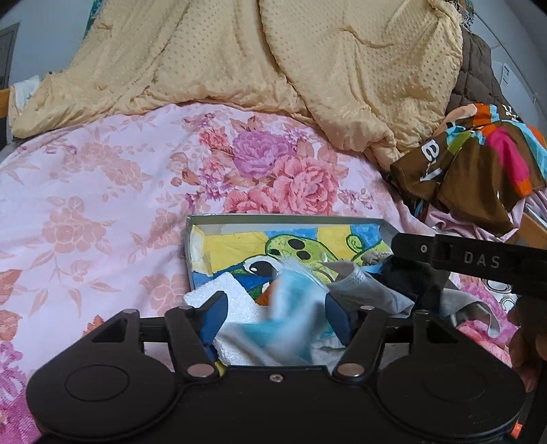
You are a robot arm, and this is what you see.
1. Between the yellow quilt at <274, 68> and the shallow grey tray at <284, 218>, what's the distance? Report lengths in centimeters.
44.6
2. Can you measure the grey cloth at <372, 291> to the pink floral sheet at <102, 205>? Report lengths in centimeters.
28.3
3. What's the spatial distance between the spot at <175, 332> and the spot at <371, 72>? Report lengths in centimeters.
86.2
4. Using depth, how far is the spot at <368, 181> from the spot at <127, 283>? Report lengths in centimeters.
51.6
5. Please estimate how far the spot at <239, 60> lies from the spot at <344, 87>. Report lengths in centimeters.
31.4
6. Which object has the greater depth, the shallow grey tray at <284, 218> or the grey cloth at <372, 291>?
shallow grey tray
